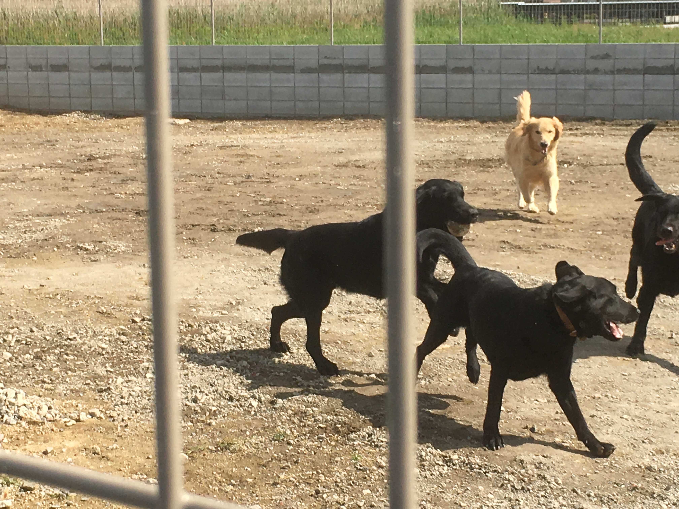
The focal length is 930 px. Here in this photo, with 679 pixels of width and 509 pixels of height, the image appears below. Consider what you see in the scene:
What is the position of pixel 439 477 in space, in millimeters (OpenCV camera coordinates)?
(365, 815, 3404)

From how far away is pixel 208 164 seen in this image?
35.4 feet

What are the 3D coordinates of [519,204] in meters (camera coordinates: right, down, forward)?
(1.66, -0.46, 8.55)

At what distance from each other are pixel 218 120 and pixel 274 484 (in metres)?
11.8

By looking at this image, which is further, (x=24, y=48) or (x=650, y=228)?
(x=24, y=48)

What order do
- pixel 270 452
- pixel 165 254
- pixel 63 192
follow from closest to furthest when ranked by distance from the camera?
pixel 165 254 < pixel 270 452 < pixel 63 192

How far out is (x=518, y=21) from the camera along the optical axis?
614 inches

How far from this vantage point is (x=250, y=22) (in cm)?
1655

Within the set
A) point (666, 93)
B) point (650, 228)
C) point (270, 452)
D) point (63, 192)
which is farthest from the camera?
point (666, 93)

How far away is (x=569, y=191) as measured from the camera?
920cm

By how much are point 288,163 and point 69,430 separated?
7205mm

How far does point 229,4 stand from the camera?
658 inches

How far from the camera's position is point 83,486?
131 cm

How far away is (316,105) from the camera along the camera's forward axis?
572 inches

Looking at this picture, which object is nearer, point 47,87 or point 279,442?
point 279,442

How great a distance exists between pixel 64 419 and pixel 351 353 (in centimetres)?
150

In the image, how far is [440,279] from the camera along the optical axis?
573 cm

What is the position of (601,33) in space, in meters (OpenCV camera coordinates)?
(3.79, -3.19, 13.41)

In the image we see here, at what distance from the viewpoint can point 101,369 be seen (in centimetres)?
448

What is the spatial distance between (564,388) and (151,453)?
5.31ft

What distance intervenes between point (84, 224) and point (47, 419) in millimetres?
4099

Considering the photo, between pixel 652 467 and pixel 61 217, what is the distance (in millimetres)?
5906

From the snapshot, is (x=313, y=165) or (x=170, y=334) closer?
(x=170, y=334)
